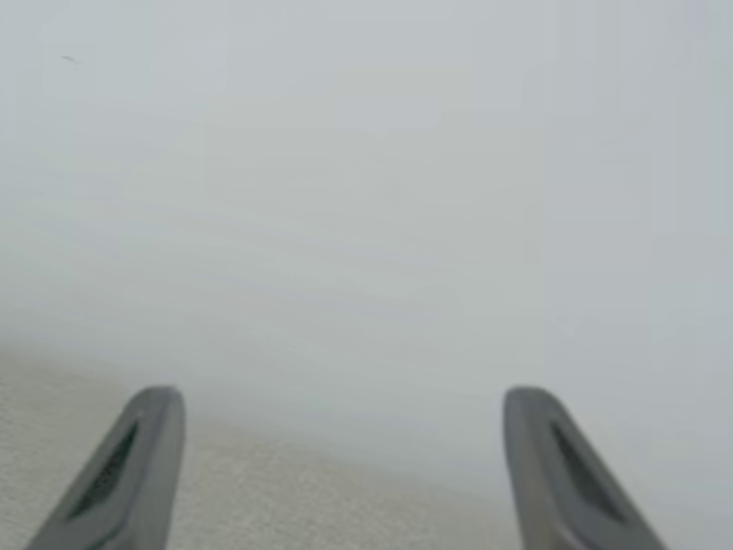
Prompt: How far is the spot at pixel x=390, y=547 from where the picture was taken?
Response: That's 38.2 cm.

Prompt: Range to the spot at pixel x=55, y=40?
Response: Looks like 60.0 cm.

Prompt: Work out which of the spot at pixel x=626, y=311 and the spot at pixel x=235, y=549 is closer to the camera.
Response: The spot at pixel x=235, y=549, I think.

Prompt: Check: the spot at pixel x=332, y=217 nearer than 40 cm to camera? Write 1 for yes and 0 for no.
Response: 0

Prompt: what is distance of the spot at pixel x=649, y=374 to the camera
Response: 53.7 cm, roughly.

